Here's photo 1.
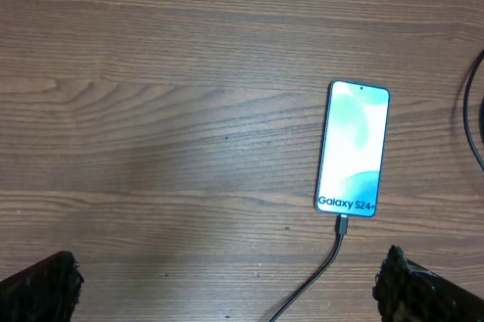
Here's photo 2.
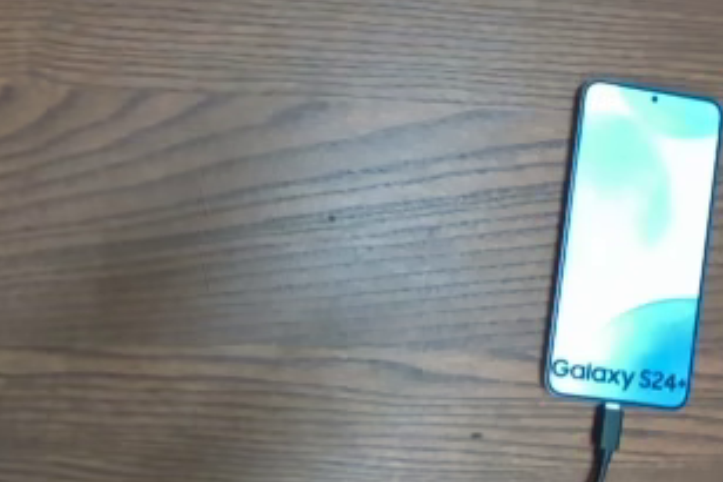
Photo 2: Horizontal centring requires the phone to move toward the left.
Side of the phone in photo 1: right.
